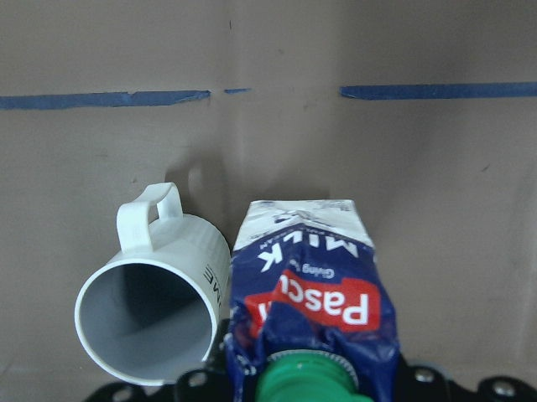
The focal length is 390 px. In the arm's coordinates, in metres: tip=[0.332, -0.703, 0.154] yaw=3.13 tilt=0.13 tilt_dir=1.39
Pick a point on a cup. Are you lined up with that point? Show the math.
Cup: pixel (152, 314)
Going straight down, the gripper lands at: (290, 232)
Offset right in the picture ≈ -0.103 m
Offset up in the picture ≈ -0.052 m
Picture right, in the arm's axes = (cos(yaw), sin(yaw)) = (cos(3.13), sin(3.13)) = (-1.000, 0.012)
Picture up, in the arm's axes = (-sin(yaw), cos(yaw)) = (-0.012, -1.000)
Move = offset right × picture right + offset up × picture up = -0.103 × (-1.000, 0.012) + (-0.052) × (-0.012, -1.000) = (0.104, 0.051) m
New position = tip + move = (0.332, -0.703) + (0.104, 0.051) = (0.436, -0.652) m
Distance to move = √(0.104² + 0.051²) = 0.116 m
Lined up (within 0.02 m)? 0.116 ≥ 0.02, so no
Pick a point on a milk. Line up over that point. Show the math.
Milk: pixel (311, 301)
Going straight down, the gripper lands at: (290, 232)
Offset right in the picture ≈ 0.004 m
Offset up in the picture ≈ 0.028 m (measured parallel to the ground, though from here the point appears below the landing spot)
Picture right, in the arm's axes = (cos(yaw), sin(yaw)) = (cos(3.13), sin(3.13)) = (-1.000, 0.012)
Picture up, in the arm's axes = (-sin(yaw), cos(yaw)) = (-0.012, -1.000)
Move = offset right × picture right + offset up × picture up = 0.004 × (-1.000, 0.012) + 0.028 × (-0.012, -1.000) = (-0.004, -0.028) m
New position = tip + move = (0.332, -0.703) + (-0.004, -0.028) = (0.328, -0.731) m
Distance to move = √((-0.004)² + (-0.028)²) = 0.028 m
Already lined up (within 0.02 m)? 0.028 ≥ 0.02, so no
